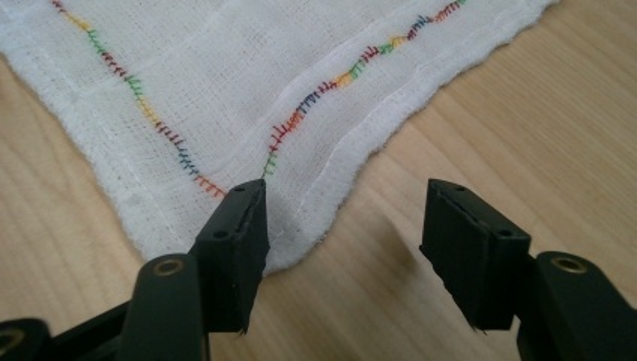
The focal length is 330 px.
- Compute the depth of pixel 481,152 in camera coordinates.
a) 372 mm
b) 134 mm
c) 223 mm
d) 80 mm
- b
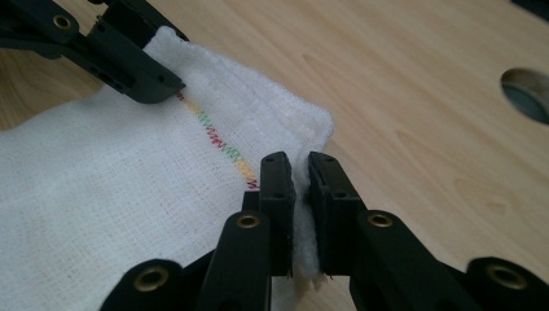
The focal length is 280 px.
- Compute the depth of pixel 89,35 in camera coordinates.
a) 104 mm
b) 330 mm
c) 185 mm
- a
